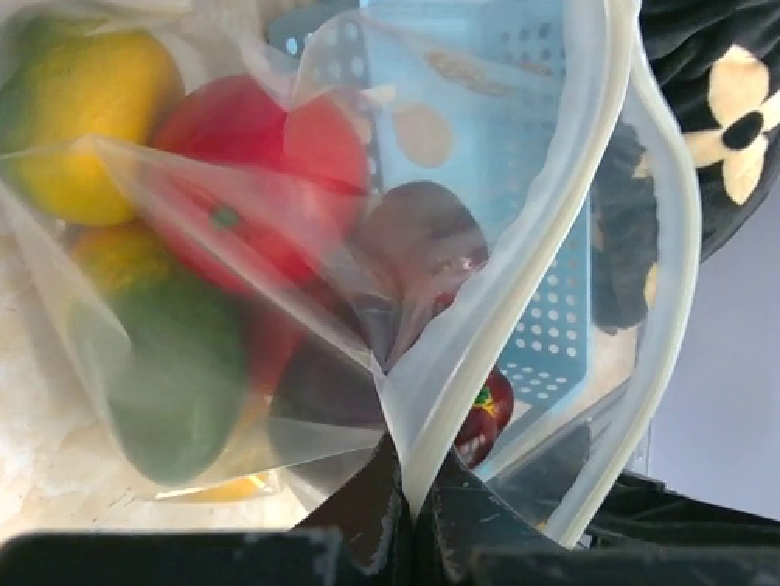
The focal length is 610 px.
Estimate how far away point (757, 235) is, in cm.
71.3
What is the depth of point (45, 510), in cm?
27.4
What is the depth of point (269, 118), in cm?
20.9
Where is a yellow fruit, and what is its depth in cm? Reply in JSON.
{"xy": [62, 76], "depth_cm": 20.5}
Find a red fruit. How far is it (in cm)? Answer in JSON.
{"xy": [288, 218], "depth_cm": 20.9}
